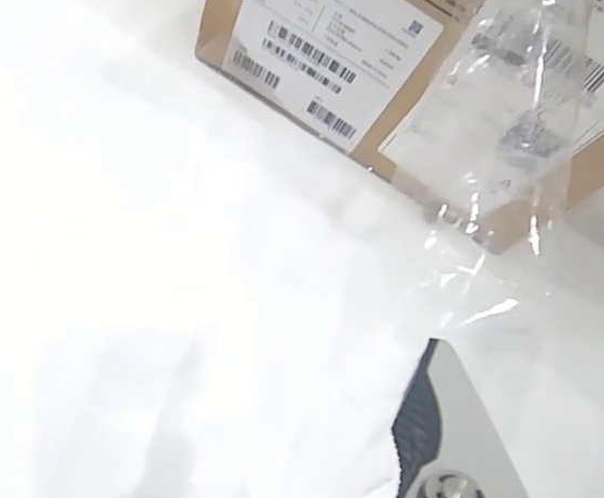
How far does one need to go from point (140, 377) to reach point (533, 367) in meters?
0.229

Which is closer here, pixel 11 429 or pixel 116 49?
pixel 11 429

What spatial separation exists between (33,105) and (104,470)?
8.52 inches

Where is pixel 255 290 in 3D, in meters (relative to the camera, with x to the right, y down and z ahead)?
(-0.024, 0.022, 0.291)

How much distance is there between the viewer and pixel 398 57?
30.0 cm

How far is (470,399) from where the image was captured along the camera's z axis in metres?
0.112

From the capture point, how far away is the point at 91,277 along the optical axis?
25.8 cm

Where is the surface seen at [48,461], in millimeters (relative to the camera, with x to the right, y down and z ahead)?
(-111, 95, 207)

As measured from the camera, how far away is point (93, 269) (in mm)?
260

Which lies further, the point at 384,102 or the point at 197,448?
the point at 384,102

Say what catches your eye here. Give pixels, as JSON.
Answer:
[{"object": "clear plastic bag", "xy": [531, 39]}]

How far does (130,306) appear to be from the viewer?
0.258m

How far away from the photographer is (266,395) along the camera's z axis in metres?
0.264

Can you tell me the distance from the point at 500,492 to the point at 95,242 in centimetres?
23.0

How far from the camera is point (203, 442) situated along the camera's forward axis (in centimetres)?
24.0

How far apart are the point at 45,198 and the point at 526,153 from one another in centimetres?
25.3

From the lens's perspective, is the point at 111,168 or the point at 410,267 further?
the point at 410,267

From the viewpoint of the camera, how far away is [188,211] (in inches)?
11.77
